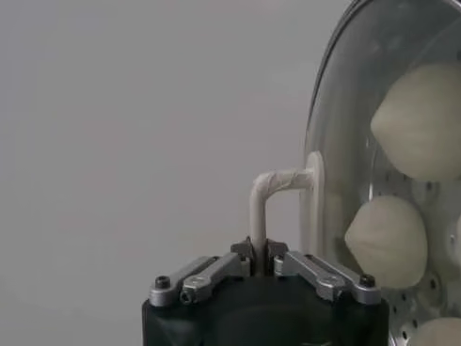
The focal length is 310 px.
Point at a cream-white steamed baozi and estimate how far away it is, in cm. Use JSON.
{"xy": [385, 236], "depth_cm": 24.4}
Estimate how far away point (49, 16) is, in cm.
51.6
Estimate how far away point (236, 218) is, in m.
0.53
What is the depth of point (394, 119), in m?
0.22
